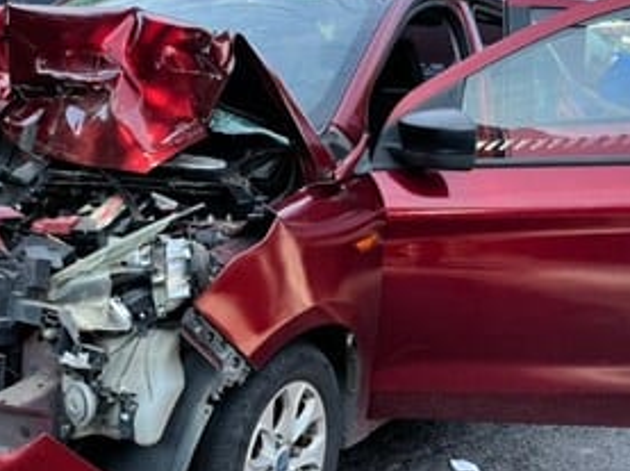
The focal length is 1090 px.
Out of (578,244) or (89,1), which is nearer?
(578,244)

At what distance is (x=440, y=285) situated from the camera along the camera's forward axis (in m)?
3.49

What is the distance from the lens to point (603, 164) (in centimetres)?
367

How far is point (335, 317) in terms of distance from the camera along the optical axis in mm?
3190

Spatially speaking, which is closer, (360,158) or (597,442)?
(360,158)

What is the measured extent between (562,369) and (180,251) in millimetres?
1511

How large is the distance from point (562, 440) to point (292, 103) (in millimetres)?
2165

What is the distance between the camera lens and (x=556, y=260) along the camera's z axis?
354cm

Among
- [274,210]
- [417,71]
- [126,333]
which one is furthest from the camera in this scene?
[417,71]

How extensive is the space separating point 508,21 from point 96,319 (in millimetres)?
2912

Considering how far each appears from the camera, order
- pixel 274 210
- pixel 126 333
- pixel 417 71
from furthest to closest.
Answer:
1. pixel 417 71
2. pixel 274 210
3. pixel 126 333

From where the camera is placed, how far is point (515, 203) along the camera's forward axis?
3505 mm

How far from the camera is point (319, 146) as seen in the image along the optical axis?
3.30m

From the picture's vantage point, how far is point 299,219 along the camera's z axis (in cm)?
307

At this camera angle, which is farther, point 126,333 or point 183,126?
point 183,126

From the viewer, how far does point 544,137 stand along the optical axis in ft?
12.1

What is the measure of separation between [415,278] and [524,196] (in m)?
0.43

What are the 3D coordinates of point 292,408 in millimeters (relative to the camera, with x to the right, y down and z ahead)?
(-66, 496, 3136)

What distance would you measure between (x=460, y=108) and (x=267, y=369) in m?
1.14

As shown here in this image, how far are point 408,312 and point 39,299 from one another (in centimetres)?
134

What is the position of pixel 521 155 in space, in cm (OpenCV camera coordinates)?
(66, -25, 363)

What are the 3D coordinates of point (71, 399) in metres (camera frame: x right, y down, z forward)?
(-0.57, 0.38, 2.49)

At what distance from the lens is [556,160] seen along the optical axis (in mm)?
3647
